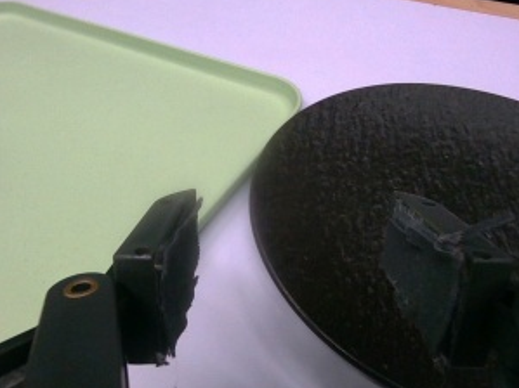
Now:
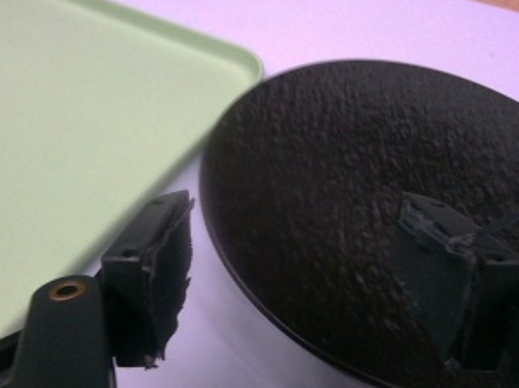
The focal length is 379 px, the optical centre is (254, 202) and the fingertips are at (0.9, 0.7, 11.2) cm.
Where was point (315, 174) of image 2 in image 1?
[359, 198]
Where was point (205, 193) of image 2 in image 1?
[255, 220]
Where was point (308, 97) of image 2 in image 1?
[347, 123]
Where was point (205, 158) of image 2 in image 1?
[253, 186]
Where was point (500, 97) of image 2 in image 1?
out of view
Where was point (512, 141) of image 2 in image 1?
out of view
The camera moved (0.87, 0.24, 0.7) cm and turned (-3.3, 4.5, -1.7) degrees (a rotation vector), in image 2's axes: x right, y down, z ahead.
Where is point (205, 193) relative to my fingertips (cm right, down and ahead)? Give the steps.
Match in image 1: (255, 220)
Lens distortion: small
With the camera's turn undone = (255, 220) rotated by (3.3, -4.5, 1.7) degrees = (225, 198)
Shift in x = 225 - 205 = 20 px
Pixels from centre = 225 - 254 = -29 px
Depth = (focal length * move right - pixels from centre * move ahead) / shift = (379 * 0.87 - (-29) * 0.7) / 20 = (329.73 - (-20.3)) / 20 = 350.03 / 20 = 17.5 cm
Right of the camera = (x - centre x) * depth / focal length = (205 - 254) * 17.5 / 379 = -2.3 cm
Down from the camera = (y - centre y) * depth / focal length = (193 - 202) * 17.5 / 379 = -0.4 cm
Offset = (right, down, depth) - fingertips = (-2.3, -0.4, 17.5) - (0.9, 0.7, 11.2) = (-3.2, -1.1, 6.3) cm
Between the fingers? no
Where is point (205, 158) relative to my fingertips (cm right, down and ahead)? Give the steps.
Match in image 1: (253, 186)
Lens distortion: small
With the camera's turn undone = (253, 186) rotated by (3.3, -4.5, 1.7) degrees = (224, 163)
Shift in x = 224 - 205 = 19 px
Pixels from centre = 224 - 254 = -30 px
Depth = (focal length * move right - pixels from centre * move ahead) / shift = (379 * 0.87 - (-30) * 0.7) / 19 = (329.73 - (-21)) / 19 = 350.73 / 19 = 18.5 cm
Right of the camera = (x - centre x) * depth / focal length = (205 - 254) * 18.5 / 379 = -2.4 cm
Down from the camera = (y - centre y) * depth / focal length = (158 - 202) * 18.5 / 379 = -2.1 cm
Offset = (right, down, depth) - fingertips = (-2.4, -2.1, 18.5) - (0.9, 0.7, 11.2) = (-3.3, -2.8, 7.3) cm
Between the fingers? no
